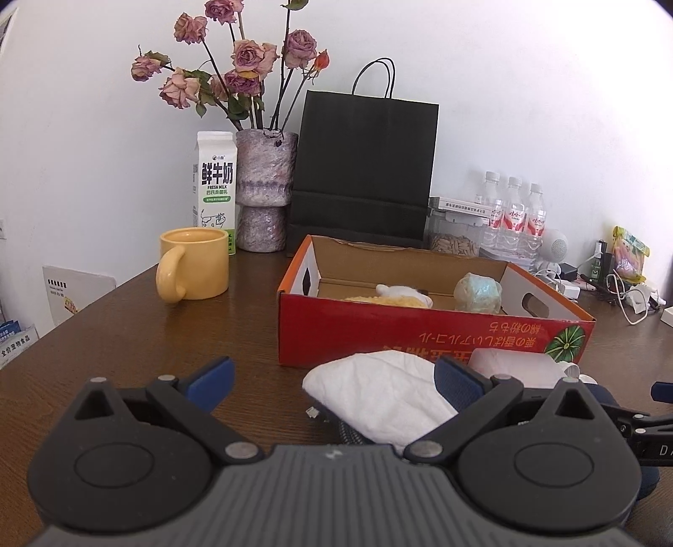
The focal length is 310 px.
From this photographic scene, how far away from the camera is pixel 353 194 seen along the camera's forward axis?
565 mm

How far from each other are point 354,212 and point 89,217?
2.571ft

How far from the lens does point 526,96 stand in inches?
22.07

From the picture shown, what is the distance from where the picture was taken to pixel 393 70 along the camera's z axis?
0.571 meters

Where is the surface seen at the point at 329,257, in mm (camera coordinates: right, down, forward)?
(-8, -35, 466)

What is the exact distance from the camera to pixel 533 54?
1.693ft

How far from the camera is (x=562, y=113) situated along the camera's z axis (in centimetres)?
56.1

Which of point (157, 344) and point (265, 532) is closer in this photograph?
point (265, 532)

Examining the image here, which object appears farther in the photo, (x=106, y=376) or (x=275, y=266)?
(x=275, y=266)

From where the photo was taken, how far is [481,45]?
1.735 feet

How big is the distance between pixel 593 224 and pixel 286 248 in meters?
0.822

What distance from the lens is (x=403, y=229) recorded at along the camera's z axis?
22.66 inches

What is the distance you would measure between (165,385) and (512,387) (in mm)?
110

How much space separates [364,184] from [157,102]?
1.906ft

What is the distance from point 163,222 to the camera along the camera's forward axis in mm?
711

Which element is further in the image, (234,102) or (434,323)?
(234,102)

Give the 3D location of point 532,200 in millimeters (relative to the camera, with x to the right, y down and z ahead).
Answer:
(464, -190, 615)

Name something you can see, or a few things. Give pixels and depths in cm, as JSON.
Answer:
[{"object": "crumpled white tissue", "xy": [379, 391], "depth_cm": 19.0}]
